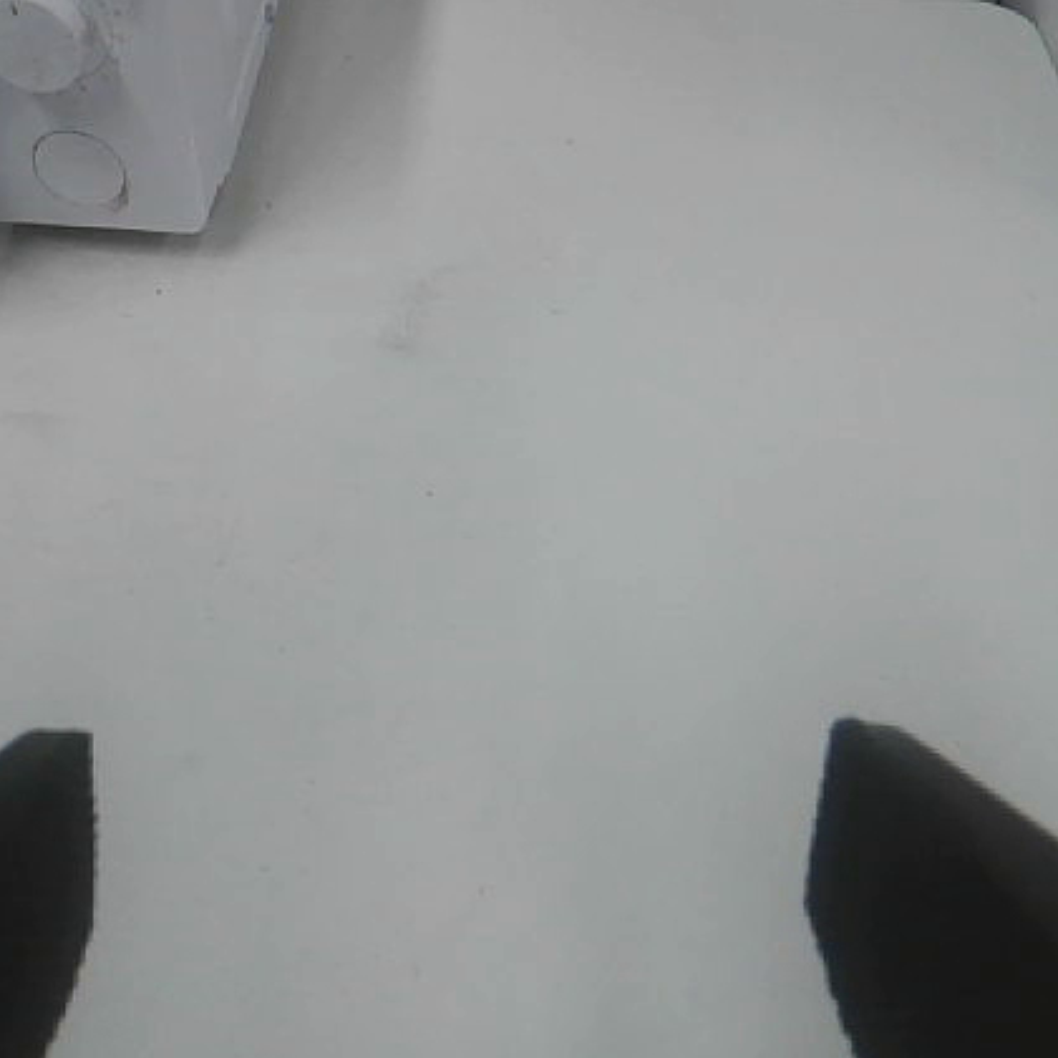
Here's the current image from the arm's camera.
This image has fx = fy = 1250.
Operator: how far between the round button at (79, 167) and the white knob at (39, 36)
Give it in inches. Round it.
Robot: 3 inches.
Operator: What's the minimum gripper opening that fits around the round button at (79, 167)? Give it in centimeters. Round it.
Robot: 4 centimeters.
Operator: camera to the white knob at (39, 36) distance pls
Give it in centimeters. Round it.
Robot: 43 centimeters.
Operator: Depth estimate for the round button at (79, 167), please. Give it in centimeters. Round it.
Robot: 49 centimeters.
